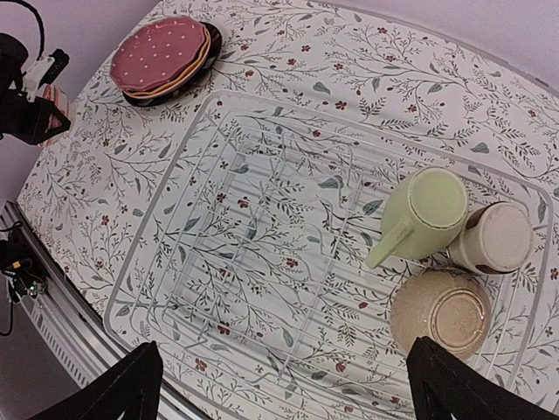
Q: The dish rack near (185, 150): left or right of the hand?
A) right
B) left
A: B) left
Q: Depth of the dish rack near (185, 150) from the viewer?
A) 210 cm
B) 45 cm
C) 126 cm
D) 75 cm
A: B) 45 cm
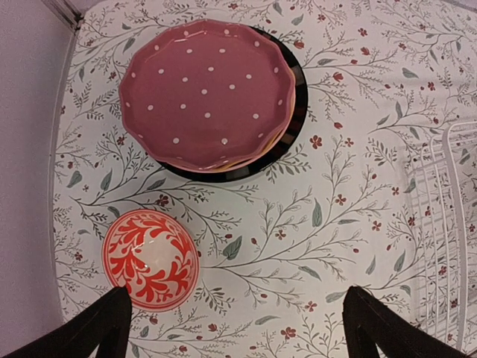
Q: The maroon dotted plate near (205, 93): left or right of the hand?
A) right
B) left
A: B) left
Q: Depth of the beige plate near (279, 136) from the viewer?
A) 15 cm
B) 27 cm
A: B) 27 cm
